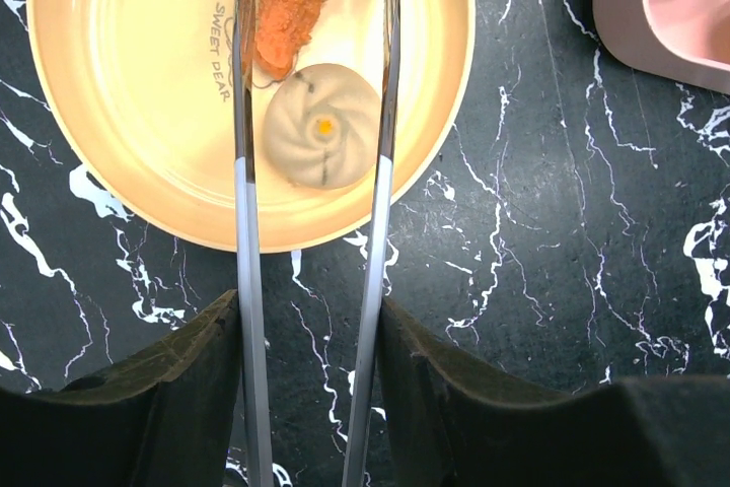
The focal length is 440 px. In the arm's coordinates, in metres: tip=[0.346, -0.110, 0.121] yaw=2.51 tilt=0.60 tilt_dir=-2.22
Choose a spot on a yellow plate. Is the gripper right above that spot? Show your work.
Yellow plate: pixel (131, 56)
Going straight down, the gripper lands at: (308, 243)
Gap right in the picture ≈ -0.088 m
Gap up in the picture ≈ 0.089 m
Picture right, in the arm's axes = (cos(yaw), sin(yaw)) = (cos(2.51), sin(2.51)) = (-0.807, 0.590)
Picture up, in the arm's axes = (-sin(yaw), cos(yaw)) = (-0.590, -0.807)
Move = gap right × picture right + gap up × picture up = -0.088 × (-0.807, 0.590) + 0.089 × (-0.590, -0.807) = (0.019, -0.124) m
New position = tip + move = (0.346, -0.110) + (0.019, -0.124) = (0.365, -0.234) m
Length of the move = √(0.019² + (-0.124)²) = 0.125 m
Lined up (within 0.02 m)? 0.125 ≥ 0.02, so no
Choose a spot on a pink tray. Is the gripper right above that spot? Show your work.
Pink tray: pixel (673, 53)
Going straight down, the gripper lands at: (308, 243)
Gap right in the picture ≈ 0.153 m
Gap up in the picture ≈ 0.087 m
Picture right, in the arm's axes = (cos(yaw), sin(yaw)) = (cos(2.51), sin(2.51)) = (-0.807, 0.590)
Picture up, in the arm's axes = (-sin(yaw), cos(yaw)) = (-0.590, -0.807)
Move = gap right × picture right + gap up × picture up = 0.153 × (-0.807, 0.590) + 0.087 × (-0.590, -0.807) = (-0.175, 0.020) m
New position = tip + move = (0.346, -0.110) + (-0.175, 0.020) = (0.171, -0.090) m
Length of the move = √((-0.175)² + 0.020²) = 0.176 m
Lined up (within 0.02 m)? 0.176 ≥ 0.02, so no
